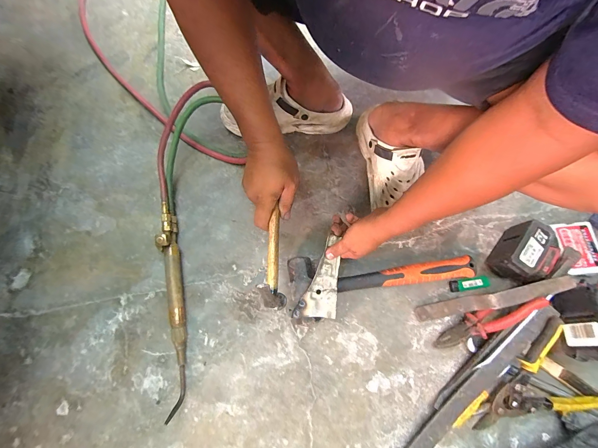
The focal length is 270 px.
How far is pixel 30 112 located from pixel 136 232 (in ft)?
1.410

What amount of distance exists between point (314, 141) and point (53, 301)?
656 millimetres

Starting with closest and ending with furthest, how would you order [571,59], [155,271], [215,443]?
[571,59], [215,443], [155,271]

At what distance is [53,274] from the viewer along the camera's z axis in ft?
1.865

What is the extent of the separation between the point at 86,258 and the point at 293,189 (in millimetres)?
480

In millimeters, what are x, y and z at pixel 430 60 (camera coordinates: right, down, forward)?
(141, -174, 293)

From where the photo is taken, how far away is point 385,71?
0.326 metres

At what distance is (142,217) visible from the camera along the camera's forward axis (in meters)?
0.611

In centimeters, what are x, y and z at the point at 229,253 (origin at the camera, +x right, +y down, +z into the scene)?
(-15.1, 6.4, 59.4)

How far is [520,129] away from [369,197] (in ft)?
1.199

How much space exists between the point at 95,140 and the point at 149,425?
63.8 centimetres

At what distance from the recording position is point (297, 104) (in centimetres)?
59.5

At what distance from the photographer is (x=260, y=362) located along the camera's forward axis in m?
0.533

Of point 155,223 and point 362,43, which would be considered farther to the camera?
point 155,223

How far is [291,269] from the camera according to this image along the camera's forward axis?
1.774 ft

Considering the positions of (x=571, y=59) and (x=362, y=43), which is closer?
(x=571, y=59)

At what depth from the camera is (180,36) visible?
77.2 cm

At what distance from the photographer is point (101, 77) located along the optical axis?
716 mm

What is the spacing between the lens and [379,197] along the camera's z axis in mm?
594

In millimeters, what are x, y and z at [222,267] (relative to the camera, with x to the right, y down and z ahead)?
(-162, 92, 584)

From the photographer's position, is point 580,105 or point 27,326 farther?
point 27,326

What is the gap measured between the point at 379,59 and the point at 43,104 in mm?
831

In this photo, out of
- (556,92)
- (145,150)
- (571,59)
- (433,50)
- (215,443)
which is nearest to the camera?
(571,59)
